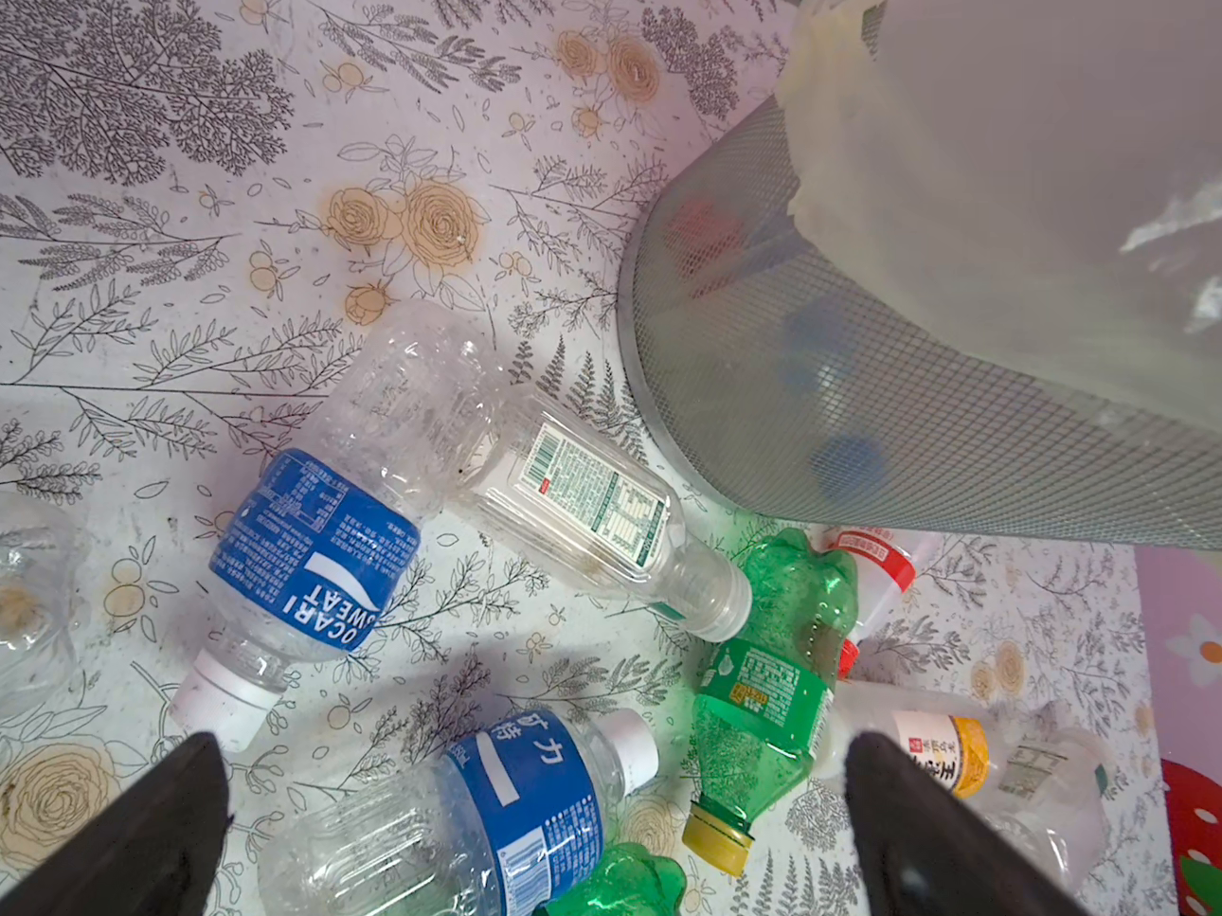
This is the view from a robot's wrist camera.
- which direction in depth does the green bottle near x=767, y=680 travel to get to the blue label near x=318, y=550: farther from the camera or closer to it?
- closer
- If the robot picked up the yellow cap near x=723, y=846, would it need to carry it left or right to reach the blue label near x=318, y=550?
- left
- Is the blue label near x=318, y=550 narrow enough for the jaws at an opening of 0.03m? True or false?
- false
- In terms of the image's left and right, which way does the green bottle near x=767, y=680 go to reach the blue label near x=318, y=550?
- left
